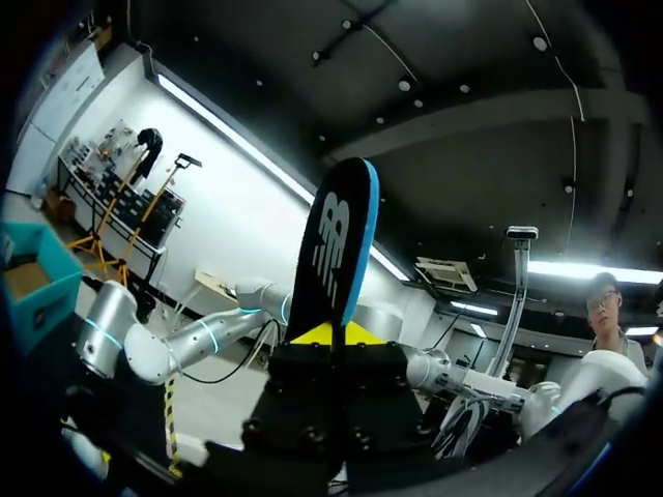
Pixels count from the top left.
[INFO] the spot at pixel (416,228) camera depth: 12.9 ft
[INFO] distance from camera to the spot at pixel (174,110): 6.9 ft
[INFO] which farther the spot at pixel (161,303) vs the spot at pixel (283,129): The spot at pixel (283,129)
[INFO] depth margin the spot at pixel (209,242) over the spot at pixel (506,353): 7.0 ft
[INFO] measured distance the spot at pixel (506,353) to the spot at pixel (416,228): 12.0 ft
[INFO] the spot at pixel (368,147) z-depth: 7.8 ft
